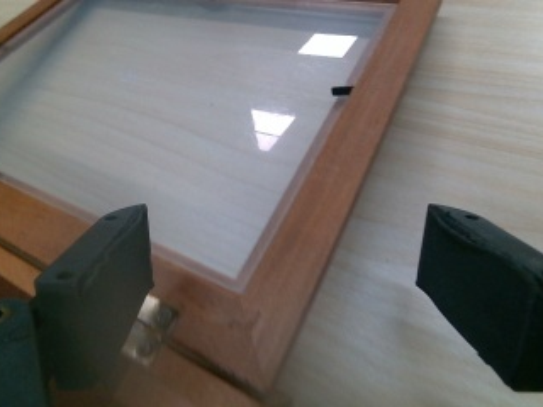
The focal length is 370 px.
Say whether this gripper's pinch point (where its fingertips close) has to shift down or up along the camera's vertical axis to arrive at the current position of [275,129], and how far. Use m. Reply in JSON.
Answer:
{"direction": "up", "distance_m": 0.045}

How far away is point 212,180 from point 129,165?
2.01 inches

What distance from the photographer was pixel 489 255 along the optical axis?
0.245ft

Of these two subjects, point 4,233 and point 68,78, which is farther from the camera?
point 68,78

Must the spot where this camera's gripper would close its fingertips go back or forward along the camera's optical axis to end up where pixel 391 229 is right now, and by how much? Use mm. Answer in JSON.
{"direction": "forward", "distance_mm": 37}

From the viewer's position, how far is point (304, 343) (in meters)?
0.137

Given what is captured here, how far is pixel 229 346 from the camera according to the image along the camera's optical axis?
0.293 feet

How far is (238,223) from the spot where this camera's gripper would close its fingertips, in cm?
5.5

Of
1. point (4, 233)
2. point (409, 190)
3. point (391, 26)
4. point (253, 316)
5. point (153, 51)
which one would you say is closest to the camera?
point (253, 316)

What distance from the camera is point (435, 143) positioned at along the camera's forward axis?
16.2 cm

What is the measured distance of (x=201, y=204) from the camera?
17.3cm

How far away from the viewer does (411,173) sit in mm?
158

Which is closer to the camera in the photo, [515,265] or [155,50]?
[515,265]

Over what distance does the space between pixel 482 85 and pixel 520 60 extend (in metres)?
0.021

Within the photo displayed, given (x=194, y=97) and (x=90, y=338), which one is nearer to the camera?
(x=90, y=338)

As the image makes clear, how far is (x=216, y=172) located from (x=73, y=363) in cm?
12.3

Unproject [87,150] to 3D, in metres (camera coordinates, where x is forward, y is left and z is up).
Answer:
(0.206, 0.106, 0.031)

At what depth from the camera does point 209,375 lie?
0.084 metres

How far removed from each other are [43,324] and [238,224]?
0.106 metres

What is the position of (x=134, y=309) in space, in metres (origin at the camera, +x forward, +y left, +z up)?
(0.086, 0.033, -0.025)

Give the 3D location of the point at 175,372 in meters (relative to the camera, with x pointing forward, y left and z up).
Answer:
(0.084, 0.022, -0.039)

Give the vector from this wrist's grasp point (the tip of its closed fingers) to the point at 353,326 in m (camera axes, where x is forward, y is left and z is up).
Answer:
(0.024, -0.027, -0.037)

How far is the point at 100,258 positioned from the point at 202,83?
0.159 m

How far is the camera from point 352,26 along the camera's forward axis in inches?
7.94

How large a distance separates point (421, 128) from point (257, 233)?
0.283ft

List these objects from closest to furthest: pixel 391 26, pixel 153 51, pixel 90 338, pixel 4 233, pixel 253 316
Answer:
1. pixel 90 338
2. pixel 253 316
3. pixel 4 233
4. pixel 391 26
5. pixel 153 51

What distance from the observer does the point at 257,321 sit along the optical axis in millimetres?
94
